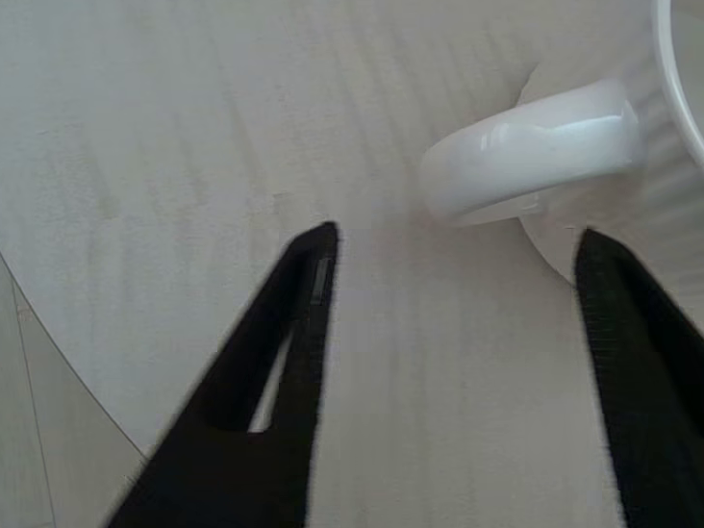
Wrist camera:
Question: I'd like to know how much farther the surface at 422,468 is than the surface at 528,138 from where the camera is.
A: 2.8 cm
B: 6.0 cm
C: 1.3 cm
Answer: B

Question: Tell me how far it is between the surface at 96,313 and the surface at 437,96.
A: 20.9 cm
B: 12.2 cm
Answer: B

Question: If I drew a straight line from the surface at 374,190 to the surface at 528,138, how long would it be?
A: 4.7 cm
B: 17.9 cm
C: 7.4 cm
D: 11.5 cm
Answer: C

